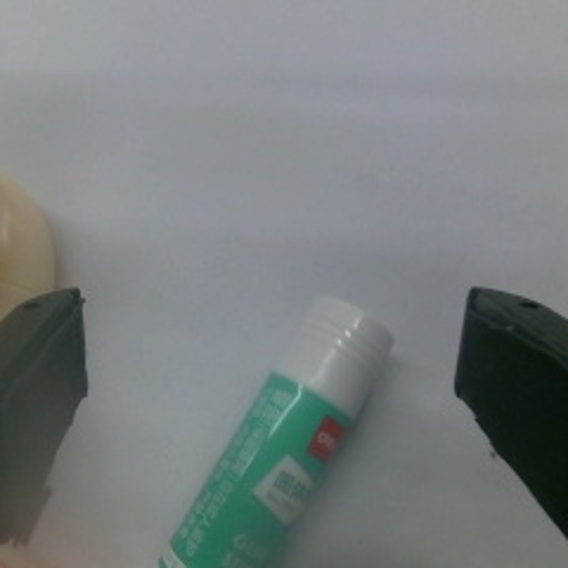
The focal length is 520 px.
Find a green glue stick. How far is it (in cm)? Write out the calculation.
Position in the image: (261, 483)
Endpoints: (241, 427), (320, 474)
Span in pixels = √((320 − 241)² + (474 − 427)²) = 92 px
Actual span ≈ 2.3 cm
Depth = focal length × actual span / span in pixels = 520 × 2.3 / 92 = 13.0 cm
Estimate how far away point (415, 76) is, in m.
0.189
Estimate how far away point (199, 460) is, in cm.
15.3
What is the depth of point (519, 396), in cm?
8.0
